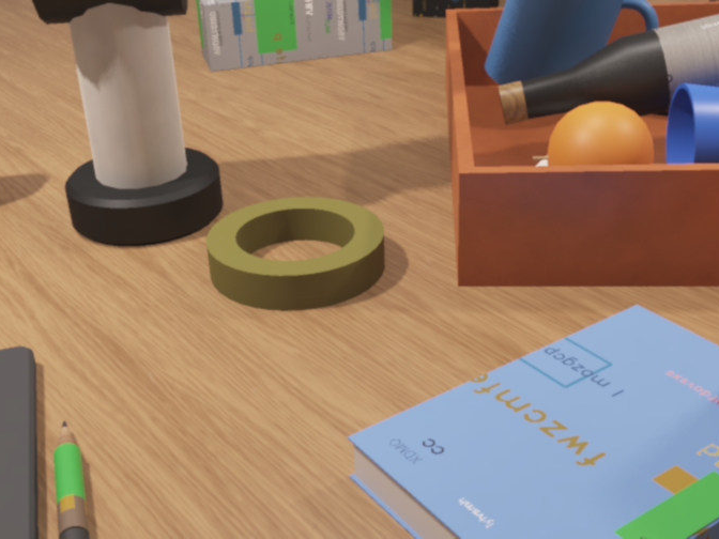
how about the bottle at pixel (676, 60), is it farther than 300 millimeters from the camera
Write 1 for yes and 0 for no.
1

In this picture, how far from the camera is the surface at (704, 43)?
About 678 millimeters

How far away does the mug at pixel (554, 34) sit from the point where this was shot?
About 765 millimeters

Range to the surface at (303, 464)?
About 446 millimeters

